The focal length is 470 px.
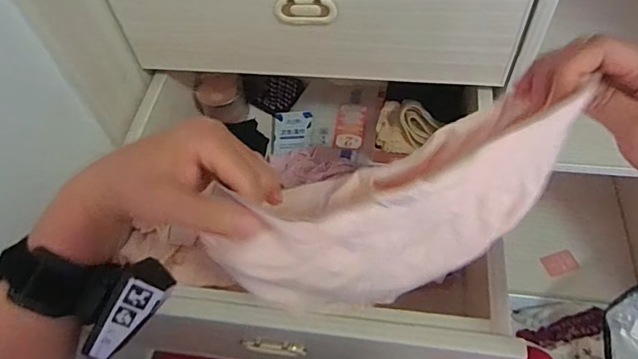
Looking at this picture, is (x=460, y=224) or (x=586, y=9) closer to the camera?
(x=460, y=224)

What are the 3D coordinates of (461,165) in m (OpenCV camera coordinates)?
(0.082, -0.008, 0.270)

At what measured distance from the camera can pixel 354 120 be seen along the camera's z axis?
0.793 metres

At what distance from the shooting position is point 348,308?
1.359ft

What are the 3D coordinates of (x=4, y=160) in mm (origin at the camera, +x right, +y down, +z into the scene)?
(-306, -18, 457)

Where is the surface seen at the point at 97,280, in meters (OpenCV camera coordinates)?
(-0.143, 0.065, 0.303)

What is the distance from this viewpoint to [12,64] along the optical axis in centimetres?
45.4

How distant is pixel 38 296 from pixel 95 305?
0.034 metres

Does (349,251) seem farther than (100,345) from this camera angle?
No

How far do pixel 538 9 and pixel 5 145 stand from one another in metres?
0.557

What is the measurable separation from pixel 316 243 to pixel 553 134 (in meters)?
0.151

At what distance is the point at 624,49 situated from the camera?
265mm

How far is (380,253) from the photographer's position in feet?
0.924

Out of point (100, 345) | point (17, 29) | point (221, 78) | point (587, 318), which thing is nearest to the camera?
point (100, 345)

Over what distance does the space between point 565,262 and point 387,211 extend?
3.103ft

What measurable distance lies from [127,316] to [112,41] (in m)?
0.418

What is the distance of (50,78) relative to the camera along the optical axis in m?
0.502

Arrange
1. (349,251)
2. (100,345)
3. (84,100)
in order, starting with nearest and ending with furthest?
(349,251) < (100,345) < (84,100)

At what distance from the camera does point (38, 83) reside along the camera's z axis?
0.487 m

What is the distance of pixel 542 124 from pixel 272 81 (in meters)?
0.605

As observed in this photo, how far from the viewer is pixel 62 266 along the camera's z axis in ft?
0.943

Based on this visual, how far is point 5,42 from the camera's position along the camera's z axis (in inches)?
17.53

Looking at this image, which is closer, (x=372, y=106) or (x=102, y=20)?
(x=102, y=20)
